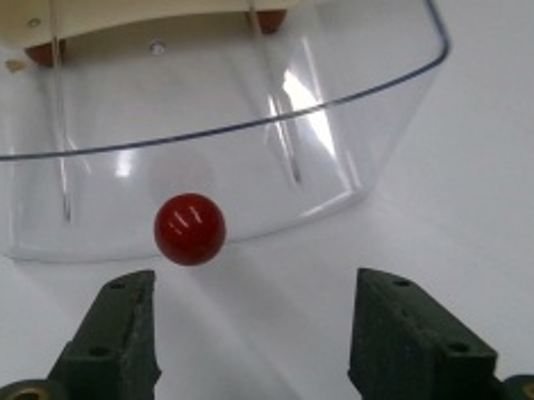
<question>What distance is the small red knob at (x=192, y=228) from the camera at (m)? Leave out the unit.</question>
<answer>0.112</answer>
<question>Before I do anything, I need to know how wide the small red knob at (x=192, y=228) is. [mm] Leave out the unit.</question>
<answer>17</answer>
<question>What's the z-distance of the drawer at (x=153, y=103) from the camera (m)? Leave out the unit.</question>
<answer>0.191</answer>
